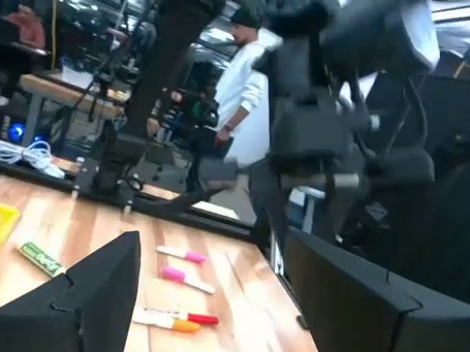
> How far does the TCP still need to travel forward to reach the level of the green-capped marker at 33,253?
Approximately 28.2 cm.
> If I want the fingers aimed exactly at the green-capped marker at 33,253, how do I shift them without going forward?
Left by 21.0 cm; down by 17.2 cm.
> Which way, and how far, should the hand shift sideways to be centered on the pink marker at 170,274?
Left by 3.5 cm.
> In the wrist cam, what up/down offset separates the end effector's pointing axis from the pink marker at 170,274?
Down by 24.4 cm.
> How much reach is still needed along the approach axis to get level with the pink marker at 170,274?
Approximately 34.4 cm.
